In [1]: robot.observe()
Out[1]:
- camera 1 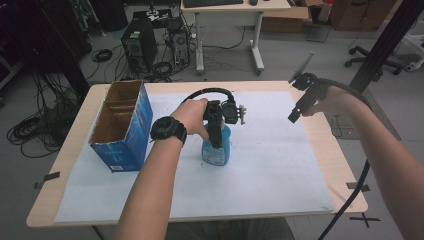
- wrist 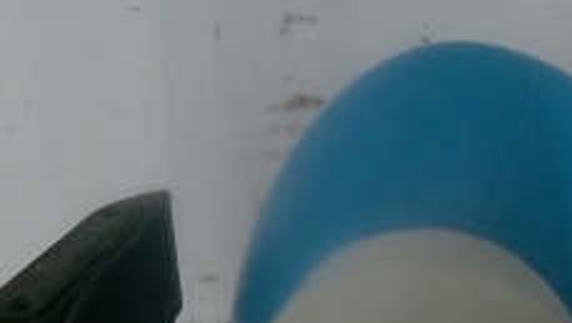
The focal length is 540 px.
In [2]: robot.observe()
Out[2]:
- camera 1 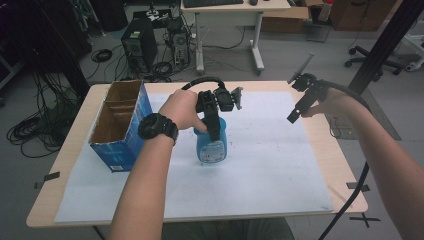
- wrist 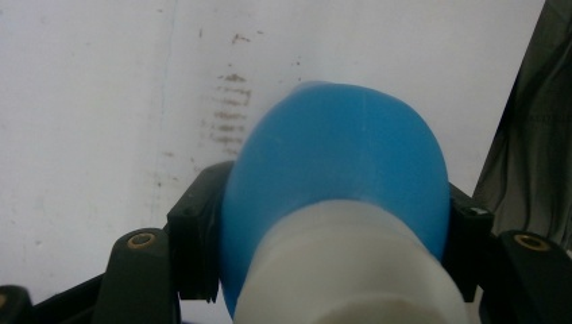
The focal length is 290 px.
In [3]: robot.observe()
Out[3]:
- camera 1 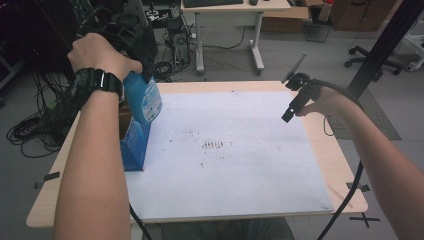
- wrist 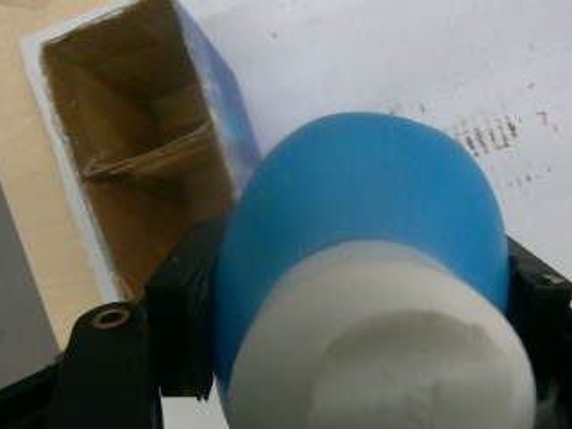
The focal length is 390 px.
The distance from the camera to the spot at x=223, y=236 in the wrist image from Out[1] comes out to 255 mm.
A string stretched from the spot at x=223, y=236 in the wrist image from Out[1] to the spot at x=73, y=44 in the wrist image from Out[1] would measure 110 mm.
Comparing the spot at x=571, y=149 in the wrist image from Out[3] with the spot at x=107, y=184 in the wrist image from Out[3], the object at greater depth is the spot at x=571, y=149 in the wrist image from Out[3].
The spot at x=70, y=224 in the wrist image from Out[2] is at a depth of 296 mm.
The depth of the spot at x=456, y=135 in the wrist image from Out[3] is 398 mm.
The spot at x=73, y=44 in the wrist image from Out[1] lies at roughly 259 mm from the camera.
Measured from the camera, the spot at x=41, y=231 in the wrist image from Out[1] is 282 mm away.
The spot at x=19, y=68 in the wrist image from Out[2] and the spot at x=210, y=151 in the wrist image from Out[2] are 187 mm apart.
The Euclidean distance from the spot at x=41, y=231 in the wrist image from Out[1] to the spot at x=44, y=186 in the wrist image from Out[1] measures 23 mm.
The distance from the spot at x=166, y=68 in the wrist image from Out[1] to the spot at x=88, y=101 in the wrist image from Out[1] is 42 mm.
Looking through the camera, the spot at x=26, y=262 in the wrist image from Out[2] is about 307 mm away.
